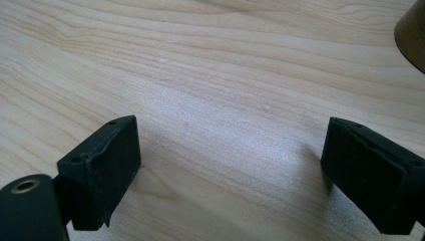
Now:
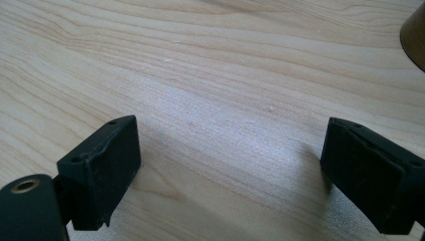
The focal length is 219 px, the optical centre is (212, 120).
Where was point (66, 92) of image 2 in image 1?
[61, 94]
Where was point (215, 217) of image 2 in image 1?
[210, 217]
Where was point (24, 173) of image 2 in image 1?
[20, 175]
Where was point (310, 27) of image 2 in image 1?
[305, 26]
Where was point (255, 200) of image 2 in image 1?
[250, 199]
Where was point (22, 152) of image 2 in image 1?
[17, 154]
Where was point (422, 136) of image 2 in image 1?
[417, 133]
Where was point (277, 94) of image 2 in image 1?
[272, 94]
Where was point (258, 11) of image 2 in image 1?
[253, 10]
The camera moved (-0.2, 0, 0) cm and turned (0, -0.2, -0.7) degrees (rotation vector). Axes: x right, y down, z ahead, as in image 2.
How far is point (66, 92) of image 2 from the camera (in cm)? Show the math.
In image 1: (61, 94)
Lens distortion: small
Corrected for the turn = (61, 94) rotated by (0, 0.2, 0.7) degrees = (62, 92)
Shift in x = 62 - 66 = -4 px, too small to triangulate
Estimated depth ≈ 11.6 cm
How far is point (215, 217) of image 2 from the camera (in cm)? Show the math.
In image 1: (210, 217)
Lens distortion: small
Corrected for the turn = (210, 217) rotated by (0, 0.2, 0.7) degrees = (210, 217)
Shift in x = 210 - 215 = -5 px, too small to triangulate
Estimated depth ≈ 8.9 cm
